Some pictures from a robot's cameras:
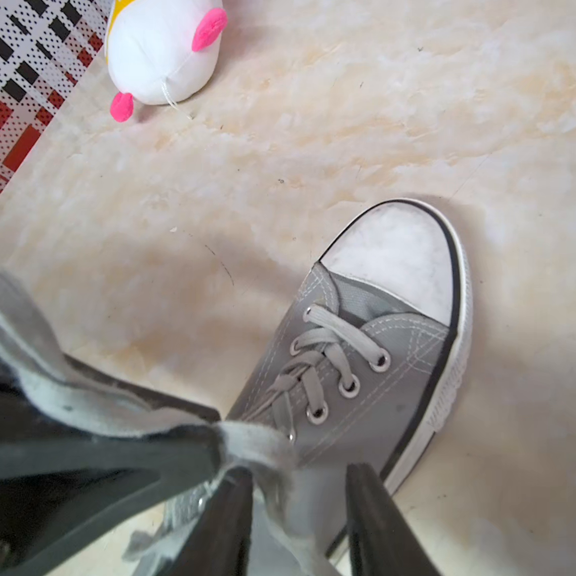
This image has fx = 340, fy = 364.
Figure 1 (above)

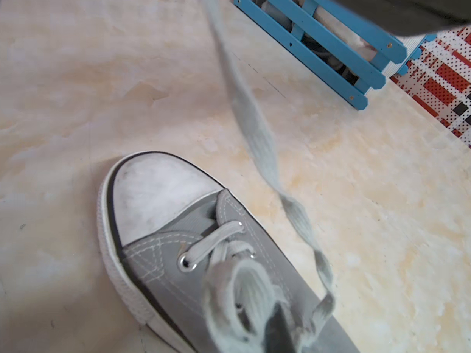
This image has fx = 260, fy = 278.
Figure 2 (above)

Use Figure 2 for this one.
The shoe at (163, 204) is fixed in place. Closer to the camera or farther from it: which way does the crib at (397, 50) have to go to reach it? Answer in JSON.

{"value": "closer"}

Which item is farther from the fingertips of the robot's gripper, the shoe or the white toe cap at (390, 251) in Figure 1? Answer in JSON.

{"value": "white toe cap"}

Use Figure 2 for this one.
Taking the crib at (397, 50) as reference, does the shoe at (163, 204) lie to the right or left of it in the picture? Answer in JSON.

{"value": "left"}

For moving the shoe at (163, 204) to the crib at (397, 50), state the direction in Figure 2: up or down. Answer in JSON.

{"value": "up"}

